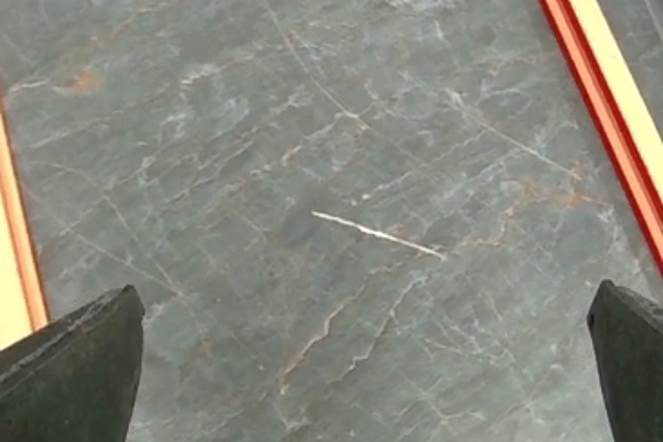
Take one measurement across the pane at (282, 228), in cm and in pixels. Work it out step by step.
Real size ≈ 29.0 cm
Endpoints: (47, 285), (602, 152)
Size in the image = √((602 - 47)² + (285 - 152)²) = 571 px
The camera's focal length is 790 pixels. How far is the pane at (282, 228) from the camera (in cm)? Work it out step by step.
Depth = focal length · real size / size in the image = 790 · 29.0 / 571 = 40.1 cm
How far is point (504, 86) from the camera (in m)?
0.43
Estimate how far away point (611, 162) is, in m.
0.43
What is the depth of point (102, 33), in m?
0.40
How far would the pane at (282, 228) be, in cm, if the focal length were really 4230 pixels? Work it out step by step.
Depth = focal length · real size / size in the image = 4230 · 29.0 / 571 = 214.8 cm
